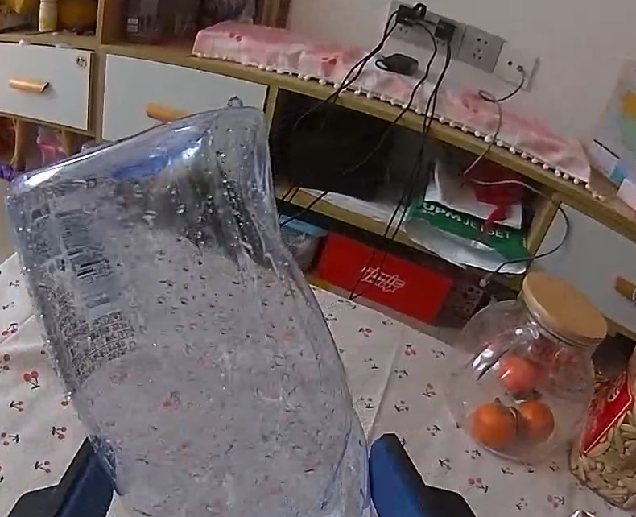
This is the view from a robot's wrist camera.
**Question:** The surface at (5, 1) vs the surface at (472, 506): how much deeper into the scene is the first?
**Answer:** 575mm.

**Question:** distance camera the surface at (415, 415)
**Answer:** 385mm.

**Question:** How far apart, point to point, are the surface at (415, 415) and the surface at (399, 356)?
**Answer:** 66mm.

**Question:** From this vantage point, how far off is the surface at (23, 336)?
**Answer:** 343mm.

